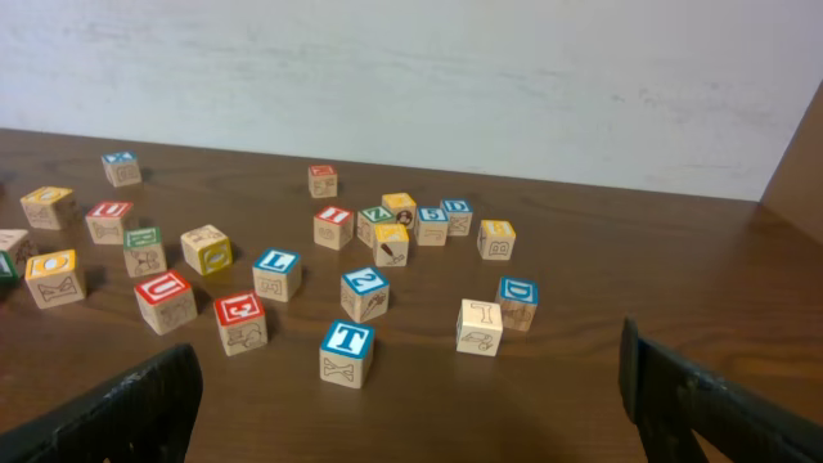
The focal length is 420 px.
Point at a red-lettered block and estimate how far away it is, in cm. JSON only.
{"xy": [241, 313], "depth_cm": 29.4}
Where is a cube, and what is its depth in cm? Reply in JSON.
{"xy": [347, 345], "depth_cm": 27.9}
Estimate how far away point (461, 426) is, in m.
0.27
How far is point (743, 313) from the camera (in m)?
0.41
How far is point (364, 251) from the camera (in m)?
0.43
